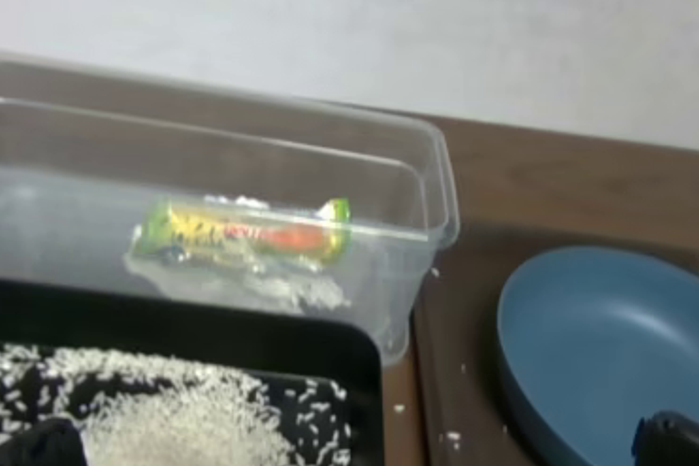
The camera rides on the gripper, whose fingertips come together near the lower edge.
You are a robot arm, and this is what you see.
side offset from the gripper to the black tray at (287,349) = 3.9 cm to the left
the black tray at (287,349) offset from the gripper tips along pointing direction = 21.3 cm
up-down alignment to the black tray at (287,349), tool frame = 14.2 cm down
